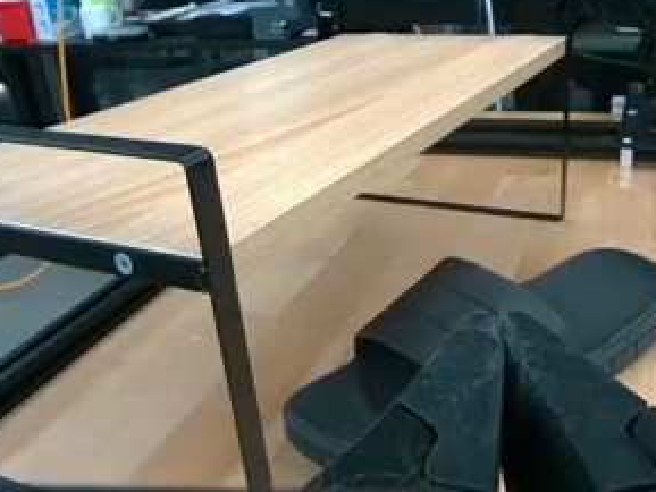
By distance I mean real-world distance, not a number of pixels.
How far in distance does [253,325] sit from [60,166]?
0.193m

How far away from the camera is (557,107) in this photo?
3.416 ft

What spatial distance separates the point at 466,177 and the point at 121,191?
46.3 centimetres

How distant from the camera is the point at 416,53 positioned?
0.510 meters

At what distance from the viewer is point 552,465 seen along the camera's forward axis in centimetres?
7.1

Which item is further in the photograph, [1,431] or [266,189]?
[1,431]

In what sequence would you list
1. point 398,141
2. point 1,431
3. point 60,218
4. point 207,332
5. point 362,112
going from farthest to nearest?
point 207,332 → point 1,431 → point 362,112 → point 398,141 → point 60,218

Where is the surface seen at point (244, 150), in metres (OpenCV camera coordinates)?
(-0.036, -0.043, 0.335)

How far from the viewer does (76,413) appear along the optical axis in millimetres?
435

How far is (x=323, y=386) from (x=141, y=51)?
7.014 ft

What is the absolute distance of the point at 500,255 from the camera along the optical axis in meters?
0.549

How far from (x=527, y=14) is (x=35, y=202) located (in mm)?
853

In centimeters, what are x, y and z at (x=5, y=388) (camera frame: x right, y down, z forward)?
(-17.9, 8.0, 44.3)

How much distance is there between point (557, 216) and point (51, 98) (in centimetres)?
229.6

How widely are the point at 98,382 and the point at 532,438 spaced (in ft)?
1.375

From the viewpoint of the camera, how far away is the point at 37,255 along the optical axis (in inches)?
10.76

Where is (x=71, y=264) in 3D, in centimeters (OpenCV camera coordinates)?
(-8.6, 0.6, 26.4)

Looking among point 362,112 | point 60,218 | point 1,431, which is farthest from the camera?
point 1,431

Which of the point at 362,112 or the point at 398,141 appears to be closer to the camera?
the point at 398,141

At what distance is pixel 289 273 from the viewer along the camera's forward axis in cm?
56.6

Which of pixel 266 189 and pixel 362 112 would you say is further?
pixel 362 112

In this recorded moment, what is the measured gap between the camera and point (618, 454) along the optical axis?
0.062m

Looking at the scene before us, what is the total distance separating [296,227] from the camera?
0.267 metres
